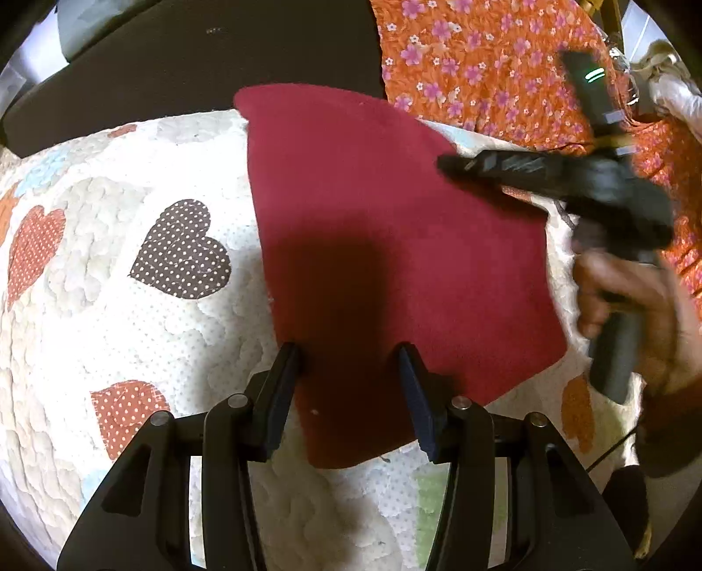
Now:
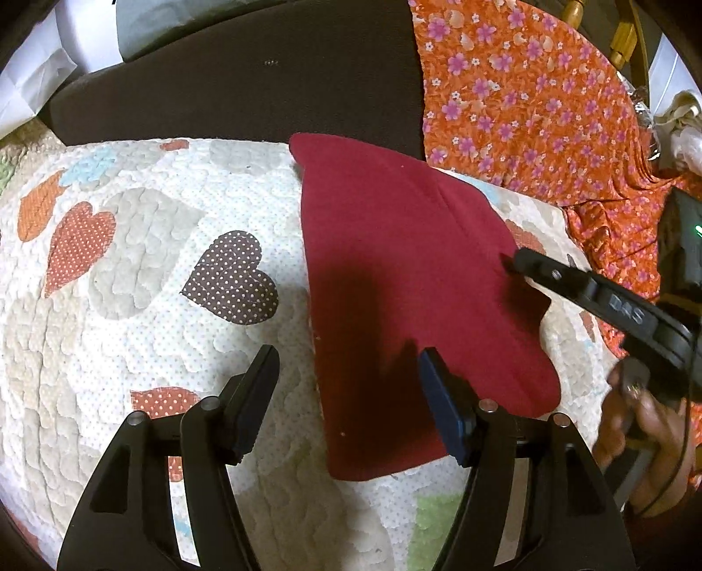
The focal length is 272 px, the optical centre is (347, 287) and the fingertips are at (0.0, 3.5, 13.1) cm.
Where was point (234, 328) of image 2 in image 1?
[186, 305]
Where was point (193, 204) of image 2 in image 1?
[139, 182]
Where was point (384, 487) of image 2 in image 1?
[377, 470]
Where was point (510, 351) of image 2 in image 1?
[505, 298]
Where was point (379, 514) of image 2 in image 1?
[375, 502]
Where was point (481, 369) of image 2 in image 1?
[472, 326]
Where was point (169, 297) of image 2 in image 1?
[118, 282]
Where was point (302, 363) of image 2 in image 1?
[264, 333]
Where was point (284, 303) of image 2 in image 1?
[237, 268]
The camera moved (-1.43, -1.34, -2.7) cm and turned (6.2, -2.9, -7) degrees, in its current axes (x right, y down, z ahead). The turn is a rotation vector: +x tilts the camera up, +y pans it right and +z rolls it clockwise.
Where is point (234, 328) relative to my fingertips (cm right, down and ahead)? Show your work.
Match in image 1: (186, 305)
Lens distortion: too large to triangulate
Depth ≈ 17.3 cm
Right of the camera ≈ -7.7 cm
Down from the camera ≈ 2.8 cm
From the fingertips = (right, down, depth) - fingertips = (-7.7, 2.8, 17.3) - (0.0, 3.5, 13.1) = (-7.7, -0.7, 4.2) cm
Between the fingers? no
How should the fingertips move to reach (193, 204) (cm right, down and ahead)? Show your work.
Match in image 1: (139, 182)
Lens distortion: too large to triangulate
Depth ≈ 20.7 cm
Right of the camera ≈ -13.8 cm
Down from the camera ≈ -7.4 cm
From the fingertips = (right, down, depth) - fingertips = (-13.8, -7.4, 20.7) - (0.0, 3.5, 13.1) = (-13.8, -10.9, 7.6) cm
Between the fingers? no
